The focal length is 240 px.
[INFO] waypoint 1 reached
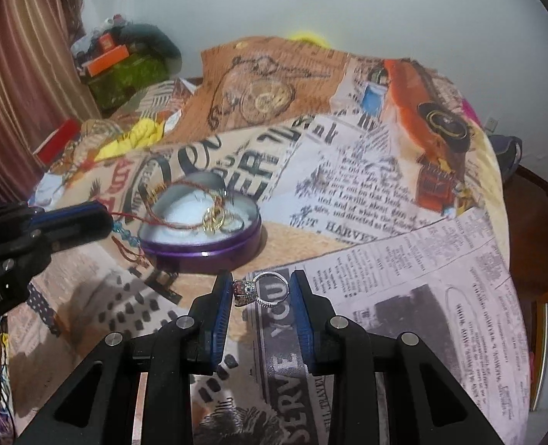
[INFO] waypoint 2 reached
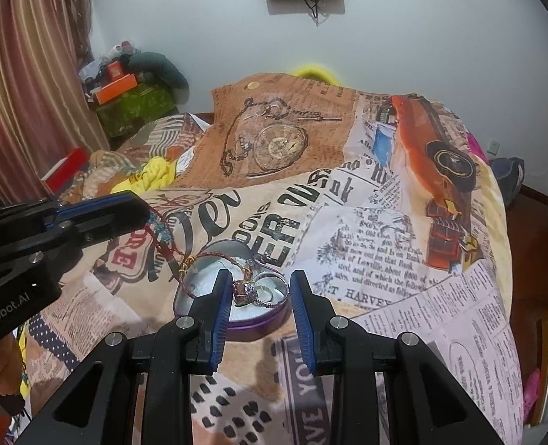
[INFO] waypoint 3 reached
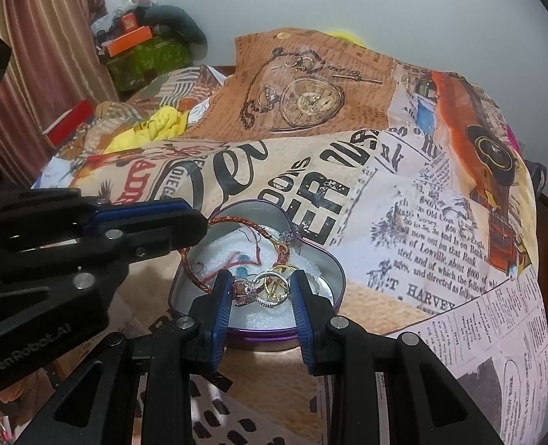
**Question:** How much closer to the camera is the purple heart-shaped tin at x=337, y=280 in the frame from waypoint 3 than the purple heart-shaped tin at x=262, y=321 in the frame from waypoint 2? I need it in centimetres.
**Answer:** 4.9 centimeters

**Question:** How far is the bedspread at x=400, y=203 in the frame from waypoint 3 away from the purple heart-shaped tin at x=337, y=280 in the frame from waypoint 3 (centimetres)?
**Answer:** ~11.2 centimeters

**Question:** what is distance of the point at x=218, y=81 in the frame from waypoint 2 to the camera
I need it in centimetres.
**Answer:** ~133.4 centimeters

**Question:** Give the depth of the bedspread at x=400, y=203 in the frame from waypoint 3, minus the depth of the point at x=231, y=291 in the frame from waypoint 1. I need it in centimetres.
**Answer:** 8.7 centimeters

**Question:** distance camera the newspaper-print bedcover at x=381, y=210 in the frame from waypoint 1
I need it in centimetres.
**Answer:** ~21.2 centimeters

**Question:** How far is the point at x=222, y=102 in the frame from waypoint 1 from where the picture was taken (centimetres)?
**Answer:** ~48.6 centimeters

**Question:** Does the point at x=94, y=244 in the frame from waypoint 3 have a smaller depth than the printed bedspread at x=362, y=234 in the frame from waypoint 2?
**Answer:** Yes

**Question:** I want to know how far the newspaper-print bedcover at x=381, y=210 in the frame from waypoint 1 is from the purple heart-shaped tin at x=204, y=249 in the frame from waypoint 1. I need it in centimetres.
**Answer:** ~16.3 centimeters

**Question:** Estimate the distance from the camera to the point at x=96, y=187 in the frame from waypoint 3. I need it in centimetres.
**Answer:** ~23.8 centimeters

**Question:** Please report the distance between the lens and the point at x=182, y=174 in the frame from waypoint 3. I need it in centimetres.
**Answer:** ~23.1 centimeters

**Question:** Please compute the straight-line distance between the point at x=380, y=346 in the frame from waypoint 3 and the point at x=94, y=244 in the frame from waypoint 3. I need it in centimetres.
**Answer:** ~10.7 centimeters

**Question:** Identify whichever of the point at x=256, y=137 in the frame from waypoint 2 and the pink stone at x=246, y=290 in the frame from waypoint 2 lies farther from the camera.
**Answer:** The point at x=256, y=137 in the frame from waypoint 2

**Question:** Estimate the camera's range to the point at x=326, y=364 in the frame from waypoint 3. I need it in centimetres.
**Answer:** ~6.6 centimeters

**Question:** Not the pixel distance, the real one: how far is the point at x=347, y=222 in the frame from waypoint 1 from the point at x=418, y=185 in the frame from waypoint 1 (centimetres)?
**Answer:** ~10.2 centimeters

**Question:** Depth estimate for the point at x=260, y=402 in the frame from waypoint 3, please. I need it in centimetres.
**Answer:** ~10.8 centimeters

